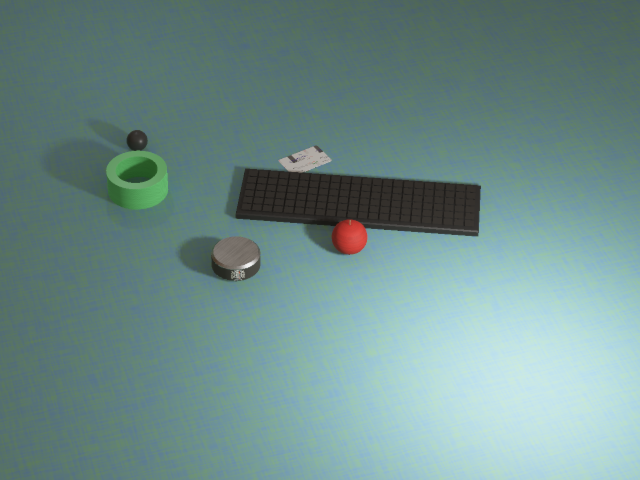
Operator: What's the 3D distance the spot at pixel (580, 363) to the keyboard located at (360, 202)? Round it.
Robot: 0.5 m
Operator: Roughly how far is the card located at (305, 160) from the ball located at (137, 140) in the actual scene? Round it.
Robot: 0.3 m
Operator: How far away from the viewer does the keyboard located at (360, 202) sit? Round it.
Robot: 3.1 m
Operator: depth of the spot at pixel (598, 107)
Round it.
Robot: 3.3 m
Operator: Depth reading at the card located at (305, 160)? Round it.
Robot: 3.2 m
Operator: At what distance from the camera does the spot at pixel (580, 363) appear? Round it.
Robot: 2.8 m
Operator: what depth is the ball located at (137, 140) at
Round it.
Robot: 3.2 m
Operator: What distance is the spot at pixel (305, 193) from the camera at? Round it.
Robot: 3.1 m
